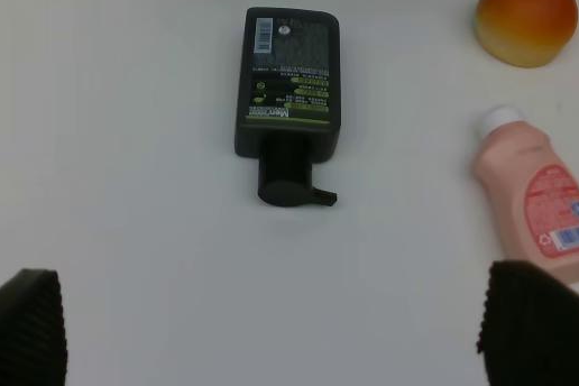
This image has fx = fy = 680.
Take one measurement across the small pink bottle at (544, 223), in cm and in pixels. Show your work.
Actual size ≈ 11.3 cm
Edges: (483, 120), (578, 279)
Size in pixels = √((578 - 483)² + (279 - 120)²) = 185 px
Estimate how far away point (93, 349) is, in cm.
35.7
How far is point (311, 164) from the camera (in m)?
0.41
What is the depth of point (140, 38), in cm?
48.1
